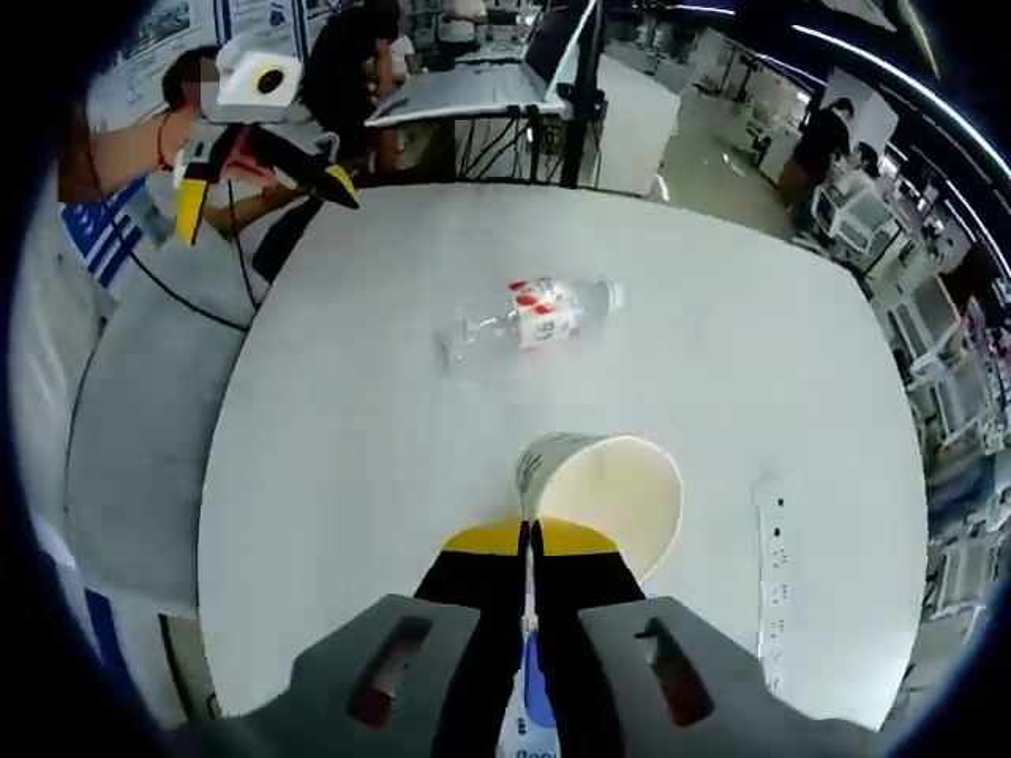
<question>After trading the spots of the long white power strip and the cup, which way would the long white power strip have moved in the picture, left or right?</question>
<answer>Left.</answer>
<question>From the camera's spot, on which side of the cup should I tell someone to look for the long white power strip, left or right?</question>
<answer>Right.</answer>
